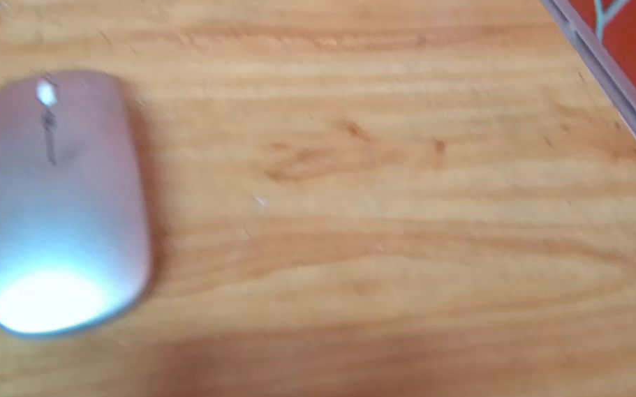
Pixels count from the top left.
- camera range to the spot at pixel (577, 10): 0.37 metres
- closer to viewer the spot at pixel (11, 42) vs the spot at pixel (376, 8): the spot at pixel (11, 42)
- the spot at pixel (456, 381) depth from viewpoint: 0.16 metres
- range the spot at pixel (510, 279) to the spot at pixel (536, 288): 0.01 metres
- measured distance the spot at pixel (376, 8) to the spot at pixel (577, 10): 0.18 metres
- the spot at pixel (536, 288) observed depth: 0.19 metres
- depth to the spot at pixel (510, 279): 0.19 metres
